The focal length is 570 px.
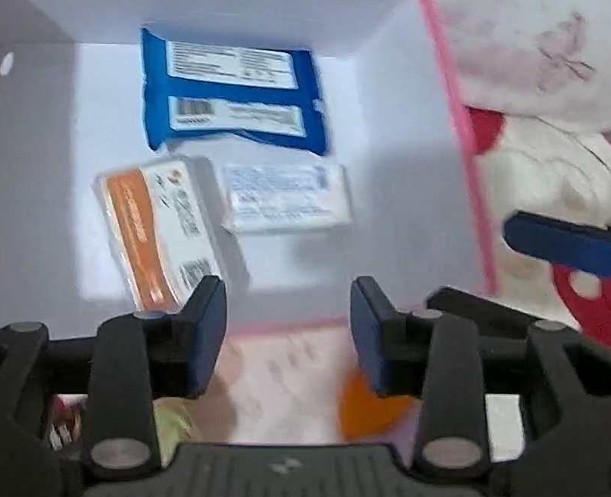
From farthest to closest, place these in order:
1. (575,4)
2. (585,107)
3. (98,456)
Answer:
(585,107)
(575,4)
(98,456)

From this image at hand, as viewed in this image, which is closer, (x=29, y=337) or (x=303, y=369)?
(x=29, y=337)

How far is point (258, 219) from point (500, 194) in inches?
8.53

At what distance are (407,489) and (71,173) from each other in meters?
0.311

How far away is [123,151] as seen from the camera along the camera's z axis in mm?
336

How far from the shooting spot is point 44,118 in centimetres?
32.0

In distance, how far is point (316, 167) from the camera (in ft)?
1.189

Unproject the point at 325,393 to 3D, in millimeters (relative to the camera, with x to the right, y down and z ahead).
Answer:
(13, 93, 355)

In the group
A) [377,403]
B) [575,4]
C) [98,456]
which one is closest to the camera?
[98,456]

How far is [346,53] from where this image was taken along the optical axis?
0.408 meters

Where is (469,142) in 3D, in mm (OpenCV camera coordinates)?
(93, -58, 308)

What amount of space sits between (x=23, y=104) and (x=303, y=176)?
7.28 inches

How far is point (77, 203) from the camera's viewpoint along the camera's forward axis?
31.9cm

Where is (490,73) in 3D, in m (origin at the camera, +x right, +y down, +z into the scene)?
(0.147, -0.134, 0.415)

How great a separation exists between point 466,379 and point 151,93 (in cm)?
29.1

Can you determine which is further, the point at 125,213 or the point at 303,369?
the point at 303,369

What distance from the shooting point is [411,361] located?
10.6cm

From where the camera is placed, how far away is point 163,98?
324 mm

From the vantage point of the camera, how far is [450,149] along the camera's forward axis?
0.320 m

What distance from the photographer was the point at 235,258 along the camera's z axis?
349 mm

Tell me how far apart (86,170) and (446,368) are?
0.290 meters

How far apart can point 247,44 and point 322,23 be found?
5.5cm

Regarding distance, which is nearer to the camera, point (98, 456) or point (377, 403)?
point (98, 456)
